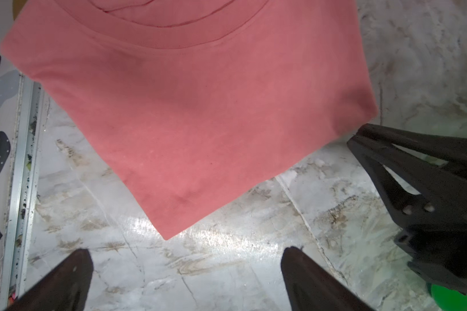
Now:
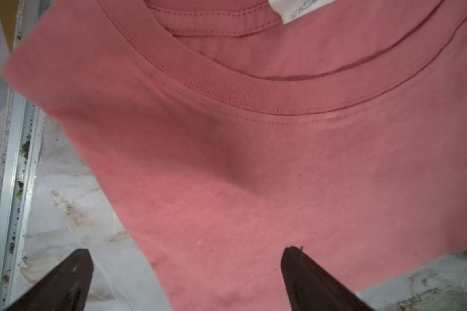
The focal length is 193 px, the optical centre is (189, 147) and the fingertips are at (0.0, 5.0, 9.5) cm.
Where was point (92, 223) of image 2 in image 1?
[88, 162]
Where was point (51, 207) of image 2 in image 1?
[57, 152]
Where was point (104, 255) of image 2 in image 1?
[98, 188]
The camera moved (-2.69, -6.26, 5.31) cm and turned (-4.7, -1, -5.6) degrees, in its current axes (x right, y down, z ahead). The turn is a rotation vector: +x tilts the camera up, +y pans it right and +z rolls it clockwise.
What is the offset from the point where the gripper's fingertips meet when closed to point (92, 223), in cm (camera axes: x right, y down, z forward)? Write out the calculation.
Same point in image 1: (88, 162)
Lens distortion: small
With the camera's turn undone = (88, 162) rotated by (4.7, 1, 5.6) degrees = (92, 136)
Parallax in y = 136 - 223 = -87 px
Pixels from centre = 136 - 147 = -11 px
Depth = (focal length * move down - pixels from centre * move ahead) / parallax = (193 * (-6.26) - (-11) * 5.31) / (-87) = (-1208.18 - (-58.41)) / (-87) = -1149.77 / (-87) = 13.2 cm
Right of the camera ≈ -6.6 cm
Down from the camera ≈ 4.9 cm
Offset = (right, down, depth) - fingertips = (-6.6, 4.9, 13.2) - (0.0, 5.0, 9.5) = (-6.6, -0.1, 3.7) cm
Between the fingers? no
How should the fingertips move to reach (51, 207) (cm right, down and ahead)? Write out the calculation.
Same point in image 1: (57, 152)
Lens distortion: small
With the camera's turn undone = (57, 152) rotated by (4.7, 1, 5.6) degrees = (62, 124)
Parallax in y = 124 - 207 = -83 px
Pixels from centre = 124 - 147 = -23 px
Depth = (focal length * move down - pixels from centre * move ahead) / parallax = (193 * (-6.26) - (-23) * 5.31) / (-83) = (-1208.18 - (-122.13)) / (-83) = -1086.05 / (-83) = 13.1 cm
Right of the camera ≈ -9.4 cm
Down from the camera ≈ 3.8 cm
Offset = (right, down, depth) - fingertips = (-9.4, 3.8, 13.1) - (0.0, 5.0, 9.5) = (-9.4, -1.2, 3.6) cm
Between the fingers? no
